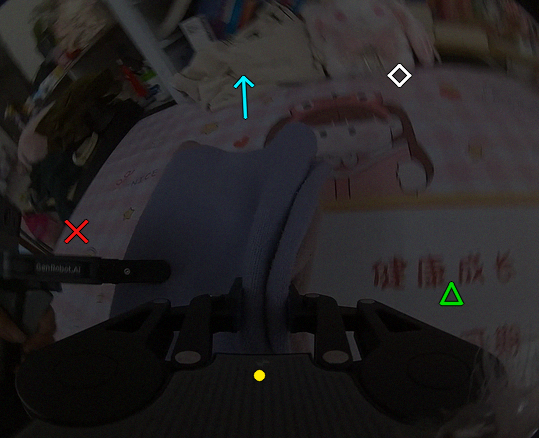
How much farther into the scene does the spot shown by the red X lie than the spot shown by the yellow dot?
About 14.4 inches further away.
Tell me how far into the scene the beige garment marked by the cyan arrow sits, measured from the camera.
16.4 inches or so.
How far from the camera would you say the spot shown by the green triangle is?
Approximately 5.7 inches.
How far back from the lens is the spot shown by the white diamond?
I'd say 12.4 inches.
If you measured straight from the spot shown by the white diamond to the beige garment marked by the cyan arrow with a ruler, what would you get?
Somewhere around 11.1 inches.
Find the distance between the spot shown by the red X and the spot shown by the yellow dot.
20.8 inches or so.
